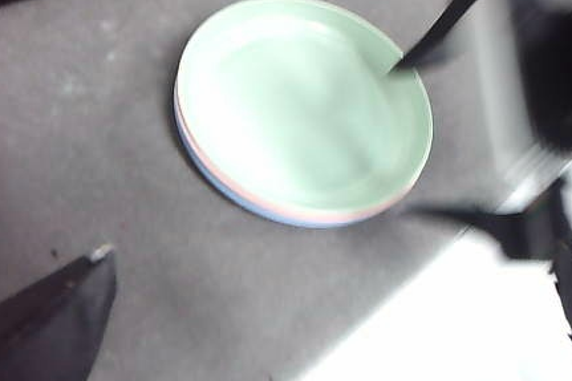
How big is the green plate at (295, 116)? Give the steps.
Actual size ≈ 20.7 cm
Edge pixels: (175, 87), (432, 135)
Apparent size = √((432 − 175)² + (135 − 87)²) = 261 px
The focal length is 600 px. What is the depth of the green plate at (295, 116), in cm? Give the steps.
Depth = focal length × actual size ÷ apparent size = 600 × 20.7 ÷ 261 = 47.6 cm
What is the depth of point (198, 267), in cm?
40.2
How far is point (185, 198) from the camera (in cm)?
42.6
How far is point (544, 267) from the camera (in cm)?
49.8
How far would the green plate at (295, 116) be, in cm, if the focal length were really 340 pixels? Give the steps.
Depth = focal length × actual size ÷ apparent size = 340 × 20.7 ÷ 261 = 27.0 cm
